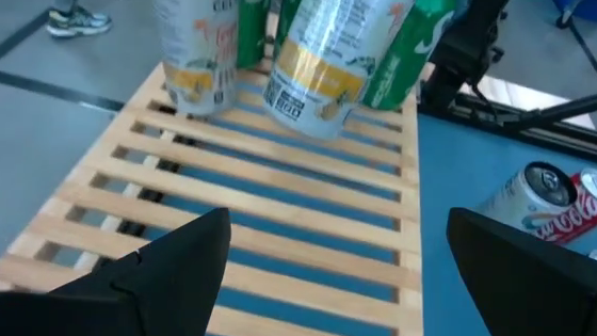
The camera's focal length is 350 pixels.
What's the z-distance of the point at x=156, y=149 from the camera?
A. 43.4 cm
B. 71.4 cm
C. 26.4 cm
C. 26.4 cm
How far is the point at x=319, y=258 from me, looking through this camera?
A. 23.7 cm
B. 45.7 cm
A. 23.7 cm
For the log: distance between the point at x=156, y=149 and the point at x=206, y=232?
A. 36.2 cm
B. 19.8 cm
B. 19.8 cm
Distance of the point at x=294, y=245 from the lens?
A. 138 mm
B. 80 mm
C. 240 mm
C. 240 mm
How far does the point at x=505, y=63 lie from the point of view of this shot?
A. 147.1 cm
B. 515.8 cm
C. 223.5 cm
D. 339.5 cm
C. 223.5 cm
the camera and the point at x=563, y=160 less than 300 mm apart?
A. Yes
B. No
B. No
